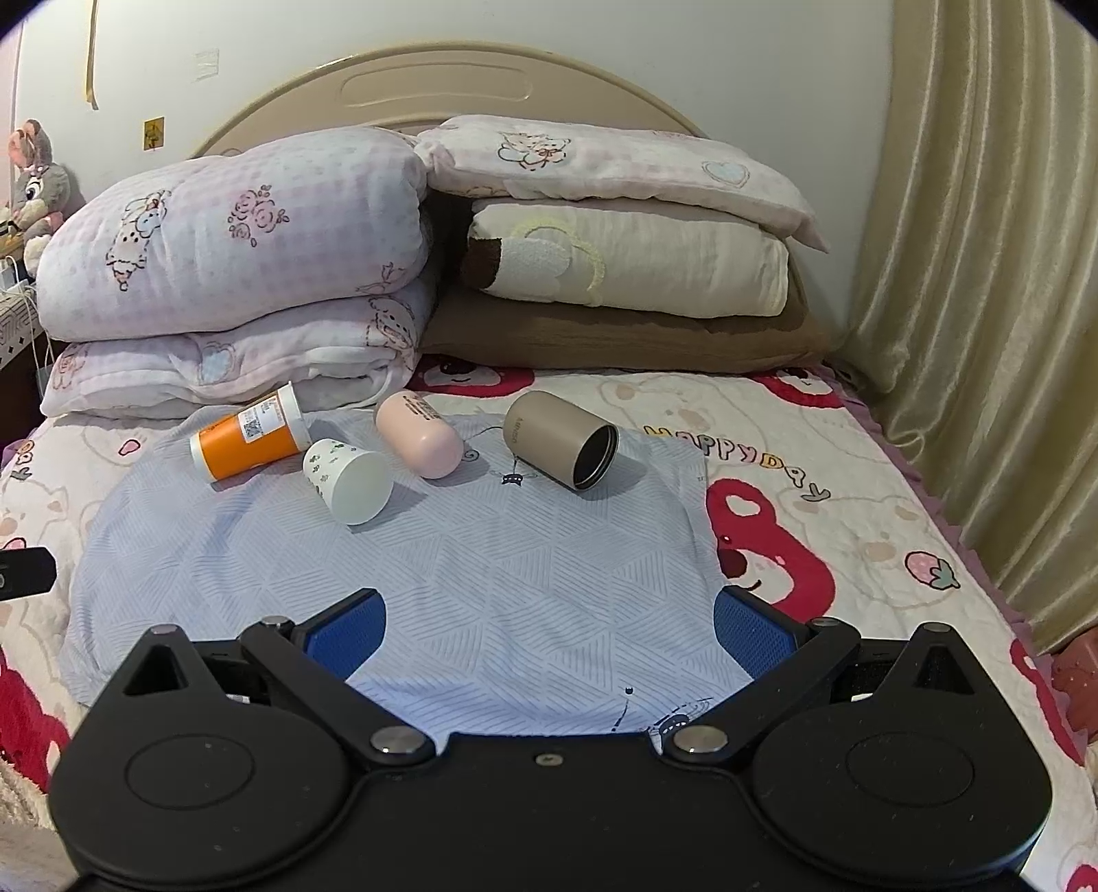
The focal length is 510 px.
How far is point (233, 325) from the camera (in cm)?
57.3
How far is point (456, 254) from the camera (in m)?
0.749
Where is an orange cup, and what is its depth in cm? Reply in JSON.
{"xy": [251, 440], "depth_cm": 47.5}
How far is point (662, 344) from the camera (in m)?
0.733
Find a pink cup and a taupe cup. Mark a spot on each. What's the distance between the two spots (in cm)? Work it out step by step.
Pink cup: at (421, 443), depth ≈ 49.2 cm
Taupe cup: at (560, 440), depth ≈ 49.0 cm
Difference across the image ≈ 13.7 cm
Depth difference = 49.2 - 49.0 = 0.2 cm
Total distance = √(difference across the image² + depth difference²) = √(13.7² + 0.2²) = 13.7 cm
